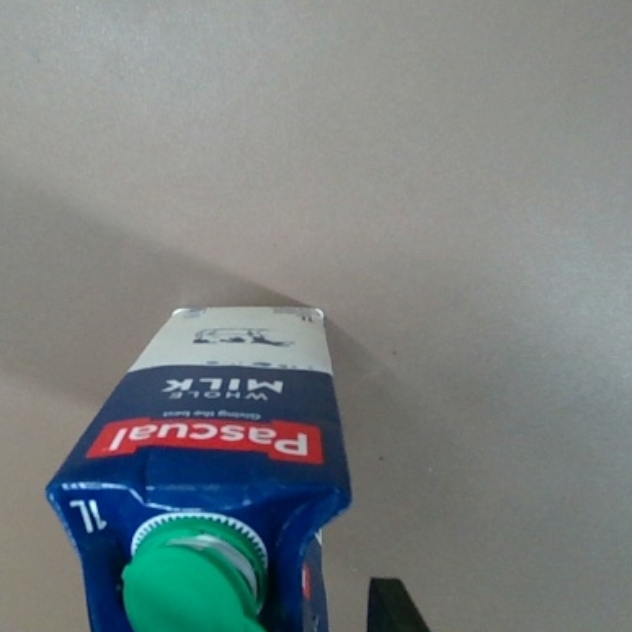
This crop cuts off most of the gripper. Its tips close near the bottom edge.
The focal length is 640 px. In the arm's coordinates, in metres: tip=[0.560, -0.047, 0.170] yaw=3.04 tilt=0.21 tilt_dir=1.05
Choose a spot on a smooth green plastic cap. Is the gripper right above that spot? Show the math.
Smooth green plastic cap: at (193, 606)
Going straight down, the gripper lands at: (182, 612)
Gap right in the picture ≈ 0.008 m
Gap up in the picture ≈ 0.023 m
Picture right, in the arm's axes = (cos(yaw), sin(yaw)) = (cos(3.04), sin(3.04)) = (-0.995, 0.101)
Picture up, in the arm's axes = (-sin(yaw), cos(yaw)) = (-0.101, -0.995)
Move = gap right · picture right + gap up · picture up = 0.008 · (-0.995, 0.101) + 0.023 · (-0.101, -0.995) = (-0.010, -0.022) m
Goal = tip + move = (0.560, -0.047) + (-0.010, -0.022) = (0.550, -0.069) m
Length of the move = √((-0.010)² + (-0.022)²) = 0.024 m
Lined up (within 0.02 m)? 0.024 ≥ 0.02, so no
